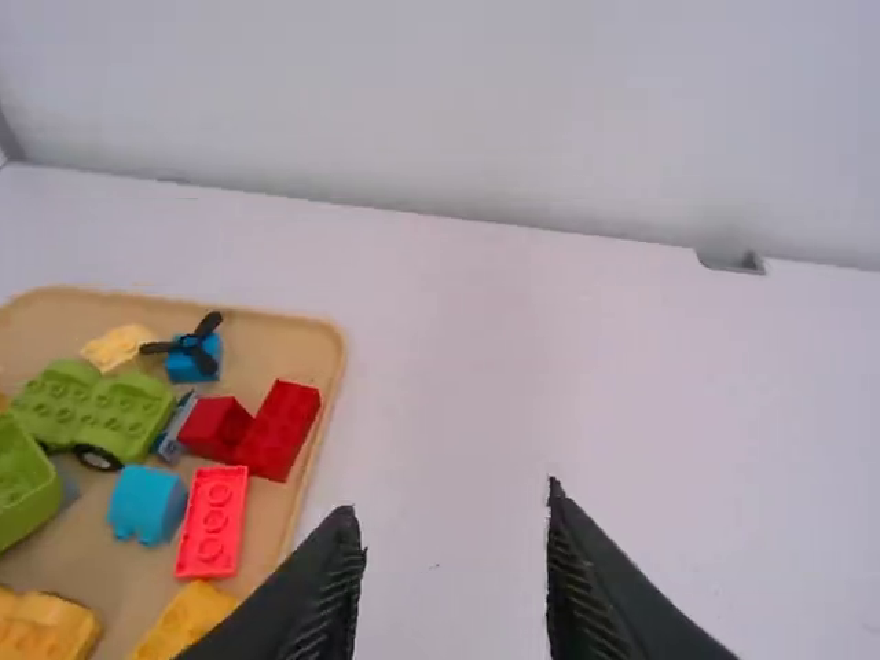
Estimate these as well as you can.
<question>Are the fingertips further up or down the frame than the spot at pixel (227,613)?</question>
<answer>Up.</answer>
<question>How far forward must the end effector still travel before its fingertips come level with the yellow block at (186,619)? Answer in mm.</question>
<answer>106 mm.</answer>
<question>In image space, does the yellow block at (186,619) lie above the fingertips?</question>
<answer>No.</answer>
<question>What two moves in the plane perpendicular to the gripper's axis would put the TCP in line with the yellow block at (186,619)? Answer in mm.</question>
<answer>Left: 133 mm and down: 172 mm.</answer>
